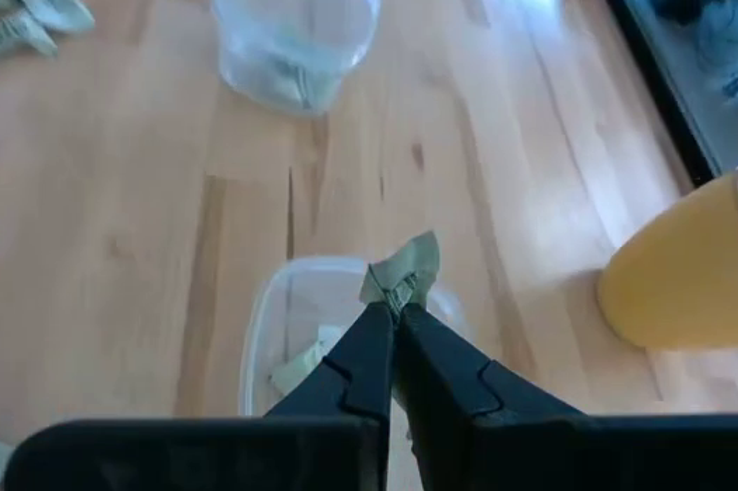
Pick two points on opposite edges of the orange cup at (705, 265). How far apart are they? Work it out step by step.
Actual span ≈ 8.6 cm
Endpoints: (705, 185), (705, 347)
Apparent span = 347 - 185 = 162 px
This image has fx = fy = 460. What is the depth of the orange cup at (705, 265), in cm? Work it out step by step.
Distance from the camera = focal length × actual span / apparent span = 460 × 8.6 / 162 = 24.4 cm
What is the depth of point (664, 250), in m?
0.243
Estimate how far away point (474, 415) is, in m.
0.061
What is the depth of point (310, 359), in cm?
20.2
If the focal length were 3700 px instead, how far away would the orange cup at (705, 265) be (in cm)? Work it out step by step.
Distance from the camera = focal length × actual span / apparent span = 3700 × 8.6 / 162 = 196.4 cm
